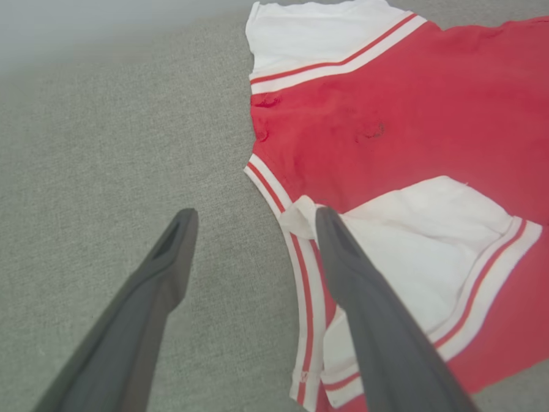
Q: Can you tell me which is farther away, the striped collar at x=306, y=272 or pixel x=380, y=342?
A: The striped collar at x=306, y=272.
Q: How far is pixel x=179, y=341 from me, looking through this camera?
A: About 18.4 cm.
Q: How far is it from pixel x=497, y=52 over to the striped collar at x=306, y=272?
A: About 26.8 cm.
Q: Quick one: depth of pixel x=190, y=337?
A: About 18.5 cm.
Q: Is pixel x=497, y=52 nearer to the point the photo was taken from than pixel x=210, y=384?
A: No.
